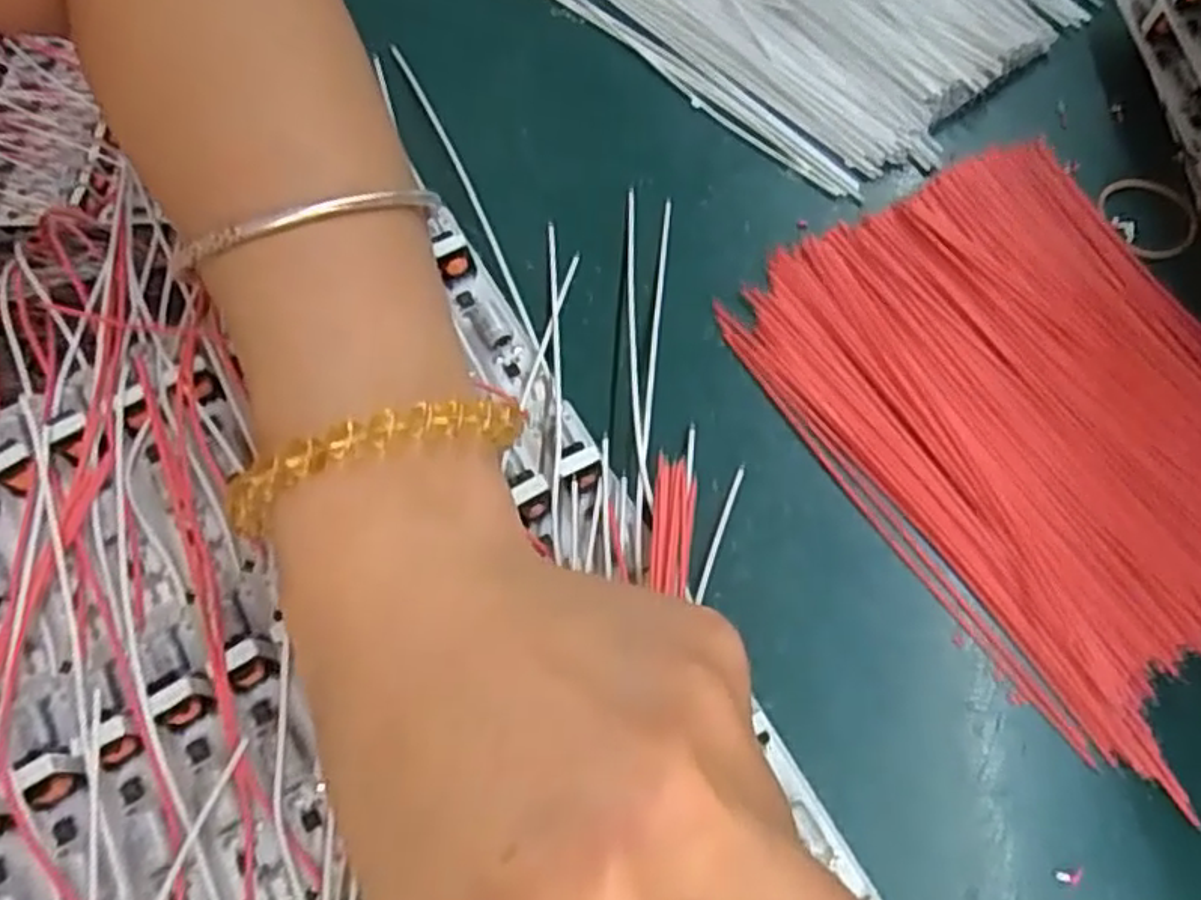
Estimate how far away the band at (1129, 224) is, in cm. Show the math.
Opposite edges: (1099, 211), (1195, 211)
Real span ≈ 3.0 cm
Span in the image = 1195 - 1099 = 96 px
Focal length ≈ 880 px
Distance = focal length * real span / span in the image = 880 * 3.0 / 96 = 27.5 cm
